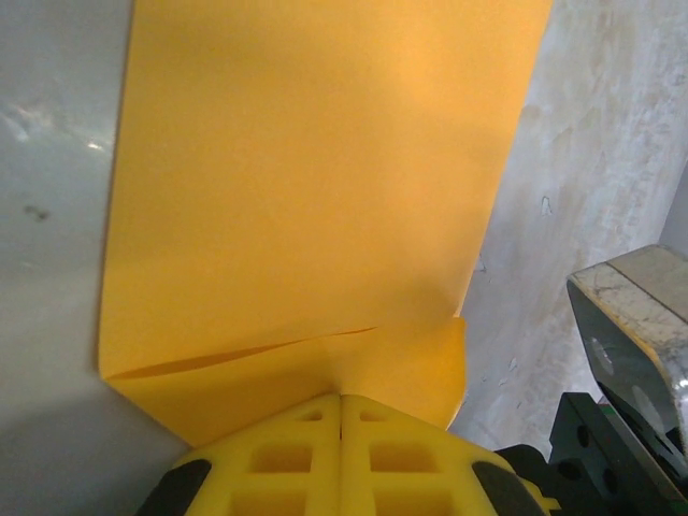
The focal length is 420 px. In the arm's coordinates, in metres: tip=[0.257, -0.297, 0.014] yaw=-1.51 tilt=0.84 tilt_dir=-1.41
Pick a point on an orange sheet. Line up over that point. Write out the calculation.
Orange sheet: at (314, 147)
Spot straight below the gripper: (333, 411)
Gap right in the image: about -0.005 m
Gap up in the image: about 0.058 m
Image right, in the arm's axes = (cos(yaw), sin(yaw)) = (cos(-1.51), sin(-1.51)) = (0.061, -0.998)
Image up, in the arm's axes = (-sin(yaw), cos(yaw)) = (0.998, 0.061)
Move = gap right * image right + gap up * image up = -0.005 * (0.061, -0.998) + 0.058 * (0.998, 0.061) = (0.058, 0.009) m
Target = tip + move = (0.257, -0.297) + (0.058, 0.009) = (0.315, -0.288) m
Distance to move = sqrt(0.058^2 + 0.009^2) = 0.059 m
Lined up before moving (within 0.02 m)? 0.059 >= 0.02, so no
